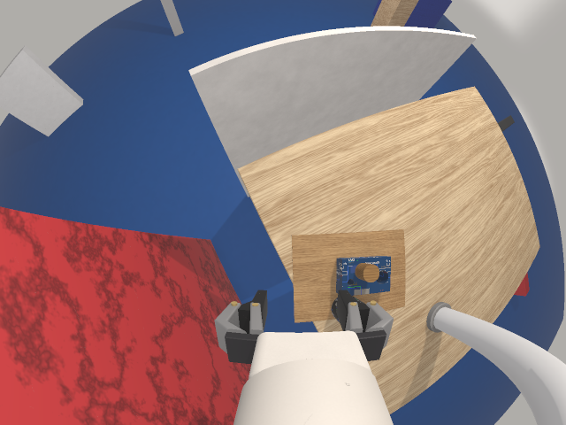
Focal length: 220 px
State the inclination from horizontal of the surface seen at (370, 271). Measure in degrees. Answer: 1
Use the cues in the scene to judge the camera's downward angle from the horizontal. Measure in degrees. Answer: 81
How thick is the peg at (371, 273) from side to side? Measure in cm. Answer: 3.7
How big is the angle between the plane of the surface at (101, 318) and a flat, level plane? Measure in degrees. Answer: 90
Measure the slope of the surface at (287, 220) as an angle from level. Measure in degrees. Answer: 0
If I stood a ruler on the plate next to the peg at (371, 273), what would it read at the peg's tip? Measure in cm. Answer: 4.6
